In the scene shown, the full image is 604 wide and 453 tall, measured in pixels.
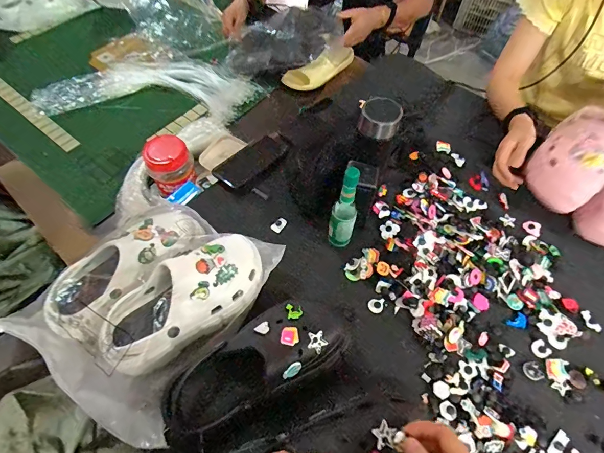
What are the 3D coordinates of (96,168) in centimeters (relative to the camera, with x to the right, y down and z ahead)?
(-61.4, -17.4, 104.6)

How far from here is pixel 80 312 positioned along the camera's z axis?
0.472 metres

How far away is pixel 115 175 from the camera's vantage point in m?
1.120

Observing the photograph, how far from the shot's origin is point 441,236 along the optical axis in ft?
2.042

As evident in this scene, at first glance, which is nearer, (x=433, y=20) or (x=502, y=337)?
(x=502, y=337)

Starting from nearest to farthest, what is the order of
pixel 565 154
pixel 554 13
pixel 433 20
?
pixel 565 154 → pixel 554 13 → pixel 433 20

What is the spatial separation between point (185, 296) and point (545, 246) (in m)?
0.613

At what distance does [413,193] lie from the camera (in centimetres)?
67.5

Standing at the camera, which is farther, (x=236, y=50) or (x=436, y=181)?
(x=236, y=50)

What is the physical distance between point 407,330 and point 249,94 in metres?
0.791

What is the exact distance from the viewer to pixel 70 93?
2.941ft

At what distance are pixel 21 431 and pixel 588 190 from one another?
1281 mm

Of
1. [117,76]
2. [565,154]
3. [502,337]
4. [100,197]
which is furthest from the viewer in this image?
[100,197]

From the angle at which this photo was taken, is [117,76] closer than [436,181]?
No

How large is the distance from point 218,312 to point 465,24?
96.06 inches

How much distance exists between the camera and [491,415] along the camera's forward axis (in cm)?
47.7

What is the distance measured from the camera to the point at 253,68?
1034mm

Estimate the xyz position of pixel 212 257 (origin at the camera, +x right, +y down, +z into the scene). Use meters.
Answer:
(-0.132, 0.046, 0.516)

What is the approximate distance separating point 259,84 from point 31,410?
101.5cm

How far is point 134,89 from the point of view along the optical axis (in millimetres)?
947

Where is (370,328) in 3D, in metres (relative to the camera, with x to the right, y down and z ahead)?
(0.107, 0.161, 0.550)

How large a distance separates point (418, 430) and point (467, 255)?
0.337 m

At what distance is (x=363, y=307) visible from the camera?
569 mm
